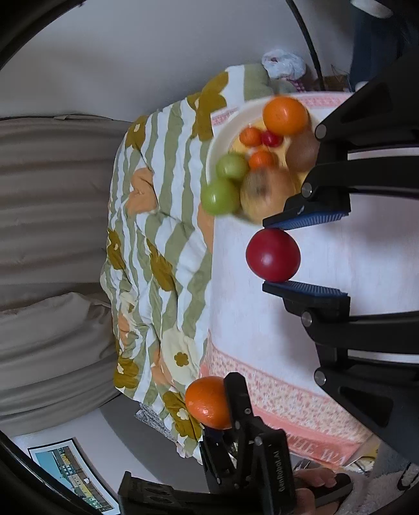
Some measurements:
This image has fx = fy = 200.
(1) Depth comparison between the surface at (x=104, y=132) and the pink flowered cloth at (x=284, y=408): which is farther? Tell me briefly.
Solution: The surface at (x=104, y=132).
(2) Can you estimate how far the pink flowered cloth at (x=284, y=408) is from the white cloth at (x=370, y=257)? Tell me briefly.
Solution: Straight line: 322 mm.
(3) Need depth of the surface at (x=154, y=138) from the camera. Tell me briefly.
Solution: Maybe 704 mm.
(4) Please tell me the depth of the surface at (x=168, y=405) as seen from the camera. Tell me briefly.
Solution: Around 827 mm.
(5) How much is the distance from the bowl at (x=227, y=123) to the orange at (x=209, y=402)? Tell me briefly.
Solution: My estimate is 360 mm.
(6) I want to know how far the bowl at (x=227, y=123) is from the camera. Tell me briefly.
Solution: Around 265 mm.
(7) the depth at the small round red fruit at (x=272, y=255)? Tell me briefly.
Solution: Maybe 105 mm.
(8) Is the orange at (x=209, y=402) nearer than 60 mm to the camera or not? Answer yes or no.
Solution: no
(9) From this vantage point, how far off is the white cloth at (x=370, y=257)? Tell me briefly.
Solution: I'd estimate 199 mm.
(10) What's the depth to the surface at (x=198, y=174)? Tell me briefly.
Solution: Around 542 mm.
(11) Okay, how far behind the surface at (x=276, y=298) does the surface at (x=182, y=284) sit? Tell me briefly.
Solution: Close to 350 mm.
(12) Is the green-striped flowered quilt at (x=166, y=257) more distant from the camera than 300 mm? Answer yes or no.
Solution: yes
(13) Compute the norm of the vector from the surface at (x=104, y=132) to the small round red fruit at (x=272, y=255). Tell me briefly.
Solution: approx 1432 mm
